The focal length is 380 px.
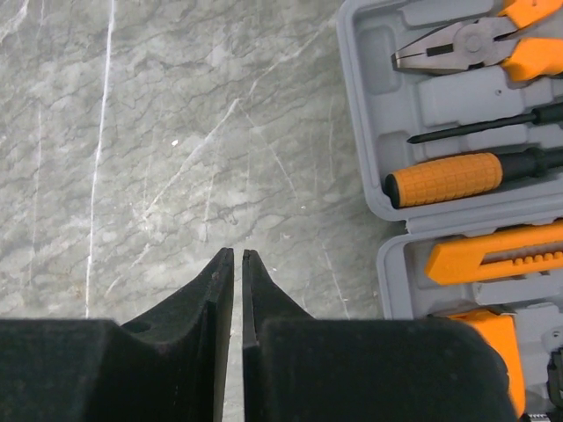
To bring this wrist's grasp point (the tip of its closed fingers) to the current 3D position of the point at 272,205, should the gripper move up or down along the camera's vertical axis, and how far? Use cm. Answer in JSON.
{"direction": "up", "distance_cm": 2.1}

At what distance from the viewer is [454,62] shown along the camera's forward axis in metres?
0.20

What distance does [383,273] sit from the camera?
211 mm

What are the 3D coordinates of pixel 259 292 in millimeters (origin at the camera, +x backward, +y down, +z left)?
(-97, 21, 6)

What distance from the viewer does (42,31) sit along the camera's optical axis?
0.744 ft

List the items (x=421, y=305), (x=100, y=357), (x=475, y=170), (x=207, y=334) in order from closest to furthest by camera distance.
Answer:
(x=100, y=357)
(x=207, y=334)
(x=475, y=170)
(x=421, y=305)

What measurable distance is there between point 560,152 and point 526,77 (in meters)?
0.04

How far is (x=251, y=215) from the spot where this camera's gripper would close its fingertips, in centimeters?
8.6

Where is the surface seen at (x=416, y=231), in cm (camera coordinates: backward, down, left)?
(-20.8, 1.1, -7.1)

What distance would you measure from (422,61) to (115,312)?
23.4 centimetres

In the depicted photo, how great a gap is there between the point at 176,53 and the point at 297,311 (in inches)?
7.67

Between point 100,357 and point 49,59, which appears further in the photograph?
point 49,59

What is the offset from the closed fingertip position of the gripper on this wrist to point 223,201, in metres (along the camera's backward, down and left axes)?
(-0.085, -0.024, 0.018)

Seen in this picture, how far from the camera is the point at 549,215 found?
20.4 centimetres

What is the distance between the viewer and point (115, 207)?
0.23 metres

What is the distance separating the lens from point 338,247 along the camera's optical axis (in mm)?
234

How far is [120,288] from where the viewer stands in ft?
0.79

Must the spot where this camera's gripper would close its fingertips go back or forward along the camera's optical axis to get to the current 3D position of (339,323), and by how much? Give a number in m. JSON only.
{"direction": "back", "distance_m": 0.114}

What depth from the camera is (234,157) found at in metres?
0.23

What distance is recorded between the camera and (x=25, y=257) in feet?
0.79

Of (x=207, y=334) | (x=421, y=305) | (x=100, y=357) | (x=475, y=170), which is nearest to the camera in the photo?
(x=100, y=357)

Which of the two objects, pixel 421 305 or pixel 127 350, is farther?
pixel 421 305

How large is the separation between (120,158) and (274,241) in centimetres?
10.9

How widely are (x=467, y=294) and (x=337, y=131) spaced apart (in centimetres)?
11.8

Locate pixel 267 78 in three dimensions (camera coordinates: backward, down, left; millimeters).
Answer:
(-226, -79, 8)

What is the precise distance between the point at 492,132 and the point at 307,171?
99 millimetres

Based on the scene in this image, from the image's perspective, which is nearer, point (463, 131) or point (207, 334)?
point (207, 334)
